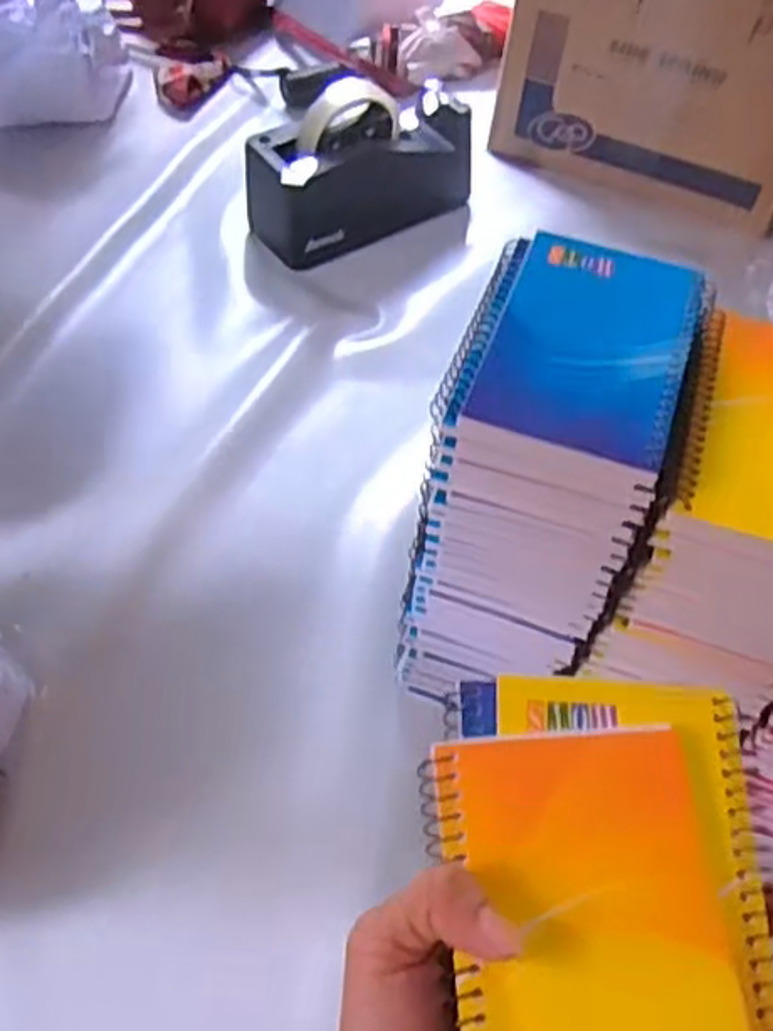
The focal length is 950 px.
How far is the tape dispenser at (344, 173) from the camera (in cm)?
81.8
